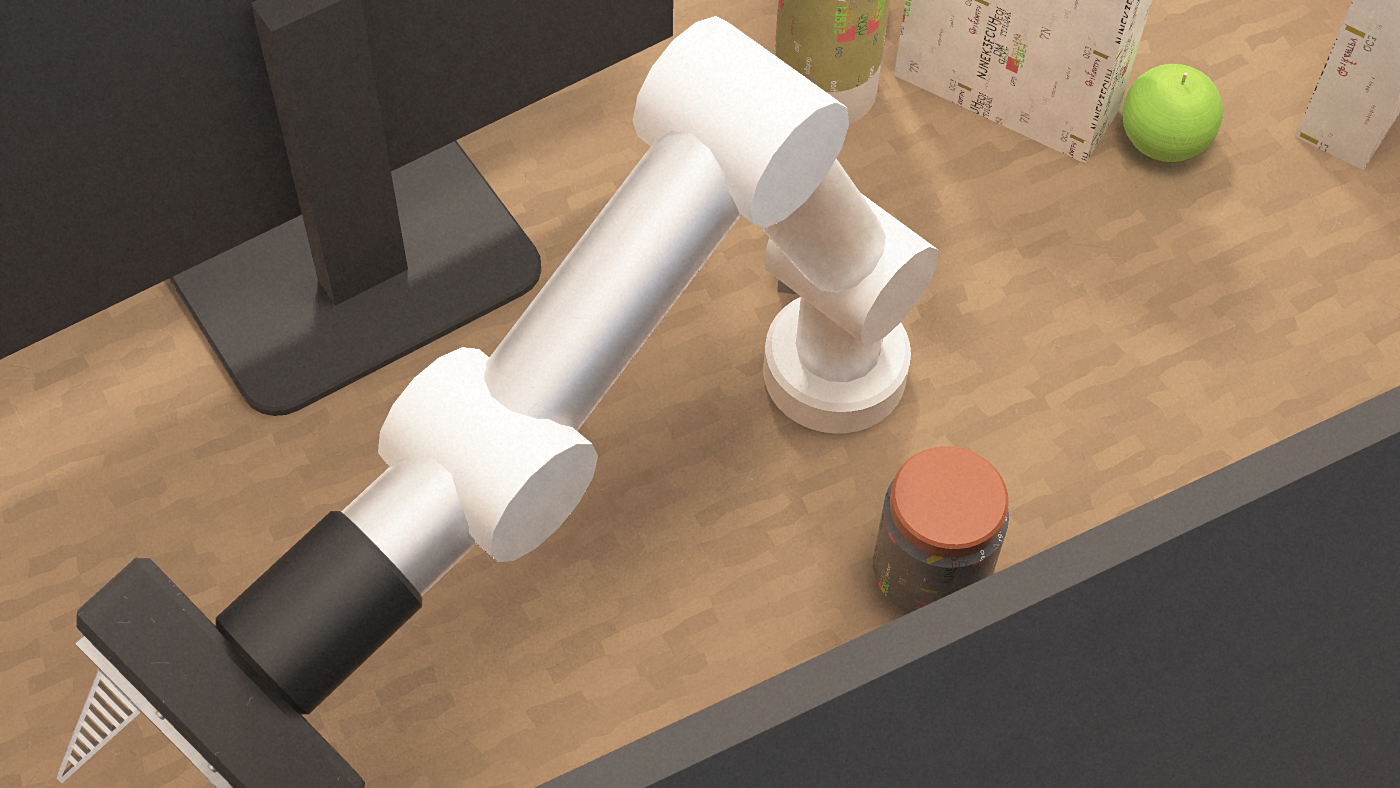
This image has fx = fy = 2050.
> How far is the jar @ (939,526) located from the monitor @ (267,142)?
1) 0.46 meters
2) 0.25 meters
1
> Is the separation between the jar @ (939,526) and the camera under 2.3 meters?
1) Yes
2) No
1
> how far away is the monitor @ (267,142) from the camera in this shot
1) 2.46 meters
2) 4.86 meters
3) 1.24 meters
3
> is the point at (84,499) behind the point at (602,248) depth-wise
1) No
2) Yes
2
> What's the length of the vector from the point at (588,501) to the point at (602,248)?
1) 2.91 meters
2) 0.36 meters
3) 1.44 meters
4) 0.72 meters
2
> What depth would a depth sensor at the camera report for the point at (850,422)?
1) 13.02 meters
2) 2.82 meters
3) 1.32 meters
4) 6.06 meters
3
